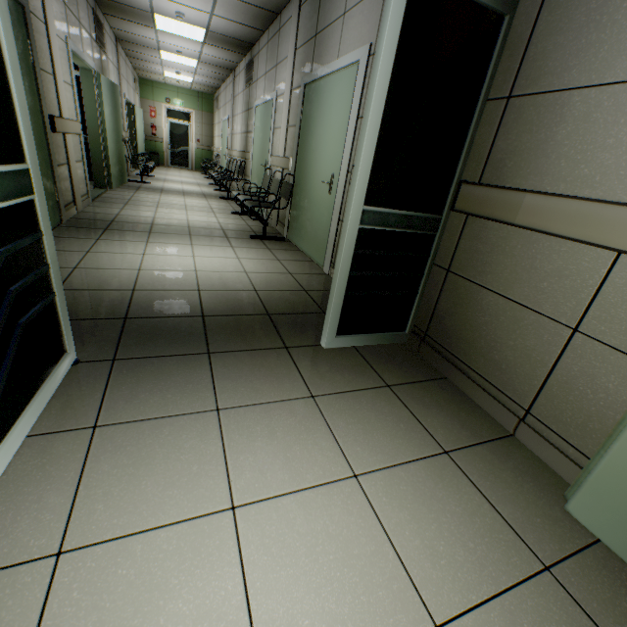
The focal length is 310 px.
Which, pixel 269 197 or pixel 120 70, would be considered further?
pixel 120 70

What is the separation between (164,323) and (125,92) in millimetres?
10960

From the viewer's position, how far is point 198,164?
49.9ft

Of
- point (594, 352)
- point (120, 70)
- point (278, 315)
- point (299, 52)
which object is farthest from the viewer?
point (120, 70)

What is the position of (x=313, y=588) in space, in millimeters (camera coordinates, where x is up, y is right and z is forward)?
(-823, -1, 939)

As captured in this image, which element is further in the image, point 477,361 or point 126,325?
point 126,325

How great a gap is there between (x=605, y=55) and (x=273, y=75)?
573 cm

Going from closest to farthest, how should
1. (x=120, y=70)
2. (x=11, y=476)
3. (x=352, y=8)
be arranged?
(x=11, y=476), (x=352, y=8), (x=120, y=70)

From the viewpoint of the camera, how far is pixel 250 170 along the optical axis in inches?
295

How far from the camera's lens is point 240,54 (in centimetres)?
766

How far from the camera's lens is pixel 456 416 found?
175cm

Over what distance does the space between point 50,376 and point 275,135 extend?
5.48 metres

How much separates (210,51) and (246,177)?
318 cm

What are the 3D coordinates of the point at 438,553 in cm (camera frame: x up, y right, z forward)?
(-83, 43, 108)

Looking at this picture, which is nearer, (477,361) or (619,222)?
(619,222)

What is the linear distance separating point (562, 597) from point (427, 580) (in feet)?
1.48

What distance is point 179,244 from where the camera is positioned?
390 centimetres

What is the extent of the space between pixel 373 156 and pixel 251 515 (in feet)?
5.88

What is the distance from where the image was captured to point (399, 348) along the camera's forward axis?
2.37 m

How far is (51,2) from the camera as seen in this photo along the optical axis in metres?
3.73

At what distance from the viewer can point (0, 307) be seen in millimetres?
1094

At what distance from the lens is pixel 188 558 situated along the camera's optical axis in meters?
0.96

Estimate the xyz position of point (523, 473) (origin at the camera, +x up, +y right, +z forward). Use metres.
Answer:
(-0.75, 0.98, 1.46)
